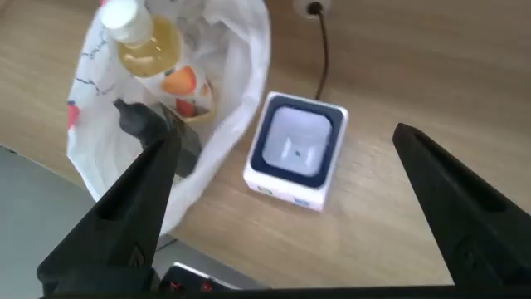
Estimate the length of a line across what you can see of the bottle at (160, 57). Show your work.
Physical size ~ 6.5 cm
Edges: (133, 75), (185, 43)
Apparent size = sqrt((185 - 133)**2 + (75 - 43)**2) = 61 px
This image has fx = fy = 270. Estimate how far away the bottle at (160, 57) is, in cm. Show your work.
Depth = focal length * physical size / apparent size = 270 * 6.5 / 61 = 28.8 cm
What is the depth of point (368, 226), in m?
0.31
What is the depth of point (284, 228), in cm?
31.8
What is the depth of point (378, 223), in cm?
30.5
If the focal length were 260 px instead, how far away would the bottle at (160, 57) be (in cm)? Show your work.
Depth = focal length * physical size / apparent size = 260 * 6.5 / 61 = 27.7 cm
